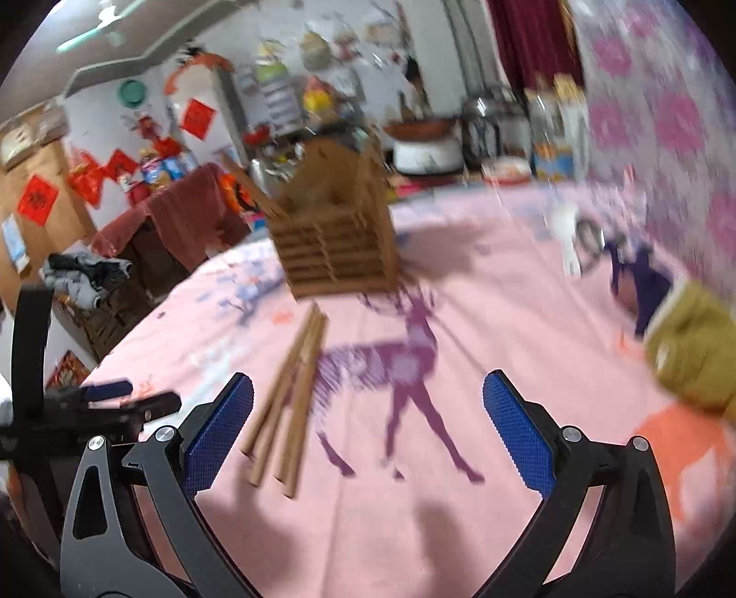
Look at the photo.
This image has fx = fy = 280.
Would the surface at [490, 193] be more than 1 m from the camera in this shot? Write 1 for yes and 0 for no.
0

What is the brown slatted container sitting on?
It is sitting on a table covered with a pink cloth.

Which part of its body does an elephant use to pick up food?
An elephant uses its trunk to pick up food.

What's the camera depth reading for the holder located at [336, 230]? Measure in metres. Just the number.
0.317

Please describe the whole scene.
A gripper with blue pads reaches over a table with a pink patterned cloth, where a few thin brown sticks lie near a slatted brown container. A white spoon and some other small items are on the right side of the table. Behind it is a cluttered room with kitchen items, red paper decorations and a pile of clothes.

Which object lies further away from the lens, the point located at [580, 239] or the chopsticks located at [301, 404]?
point located at [580, 239]

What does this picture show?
It shows a gripper above a pink-covered table with brown sticks and a slatted container, in a busy home with kitchen things in the background.

